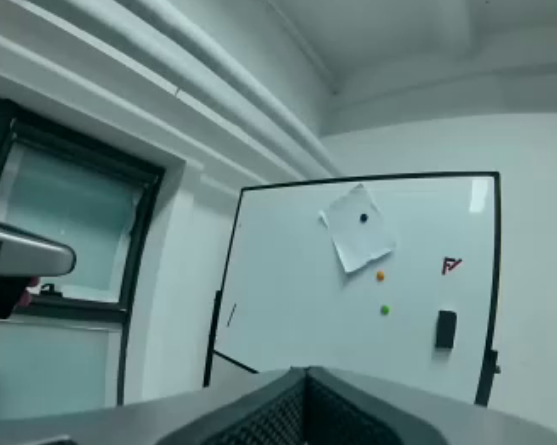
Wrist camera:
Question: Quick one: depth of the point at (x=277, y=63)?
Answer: 1888 mm

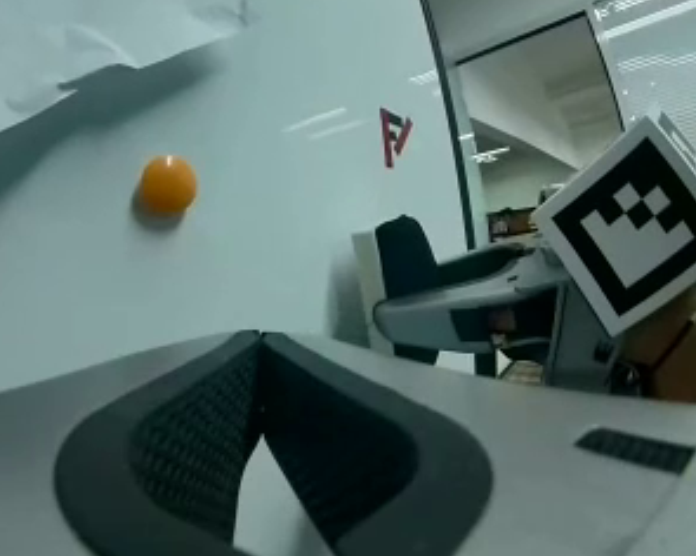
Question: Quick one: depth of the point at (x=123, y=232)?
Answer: 146 mm

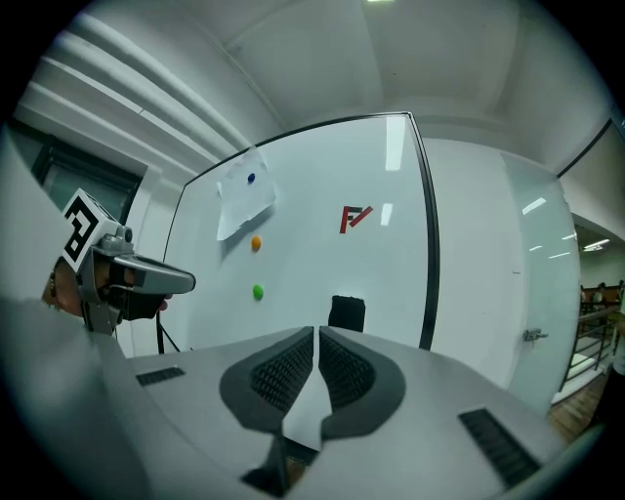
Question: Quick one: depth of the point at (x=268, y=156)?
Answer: 421 mm

